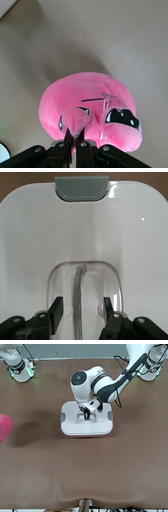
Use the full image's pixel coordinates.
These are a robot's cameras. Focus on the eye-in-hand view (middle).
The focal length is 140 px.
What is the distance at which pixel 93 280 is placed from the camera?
0.169 metres

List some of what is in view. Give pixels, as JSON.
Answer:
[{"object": "clear handle", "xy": [78, 306]}]

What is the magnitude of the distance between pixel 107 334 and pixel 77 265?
0.096m

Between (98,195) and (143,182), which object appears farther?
(143,182)

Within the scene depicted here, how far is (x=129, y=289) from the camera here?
166 mm

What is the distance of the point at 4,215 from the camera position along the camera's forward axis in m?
0.172

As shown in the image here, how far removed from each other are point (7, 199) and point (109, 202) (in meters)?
0.124

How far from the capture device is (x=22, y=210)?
170mm

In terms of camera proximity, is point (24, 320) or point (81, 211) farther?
point (81, 211)

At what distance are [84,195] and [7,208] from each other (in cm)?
9.7

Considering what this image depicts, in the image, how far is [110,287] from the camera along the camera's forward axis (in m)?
0.168

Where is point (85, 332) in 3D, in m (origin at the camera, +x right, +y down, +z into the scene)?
(0.002, 0.098, 0.171)

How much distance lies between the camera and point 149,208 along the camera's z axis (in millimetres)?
161

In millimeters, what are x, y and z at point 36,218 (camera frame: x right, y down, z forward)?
(-58, -46, 169)

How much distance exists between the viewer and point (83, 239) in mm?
167

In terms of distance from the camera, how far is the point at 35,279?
0.173 m

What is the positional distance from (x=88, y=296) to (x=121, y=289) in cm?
4.3

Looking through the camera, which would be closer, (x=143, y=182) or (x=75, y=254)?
(x=75, y=254)
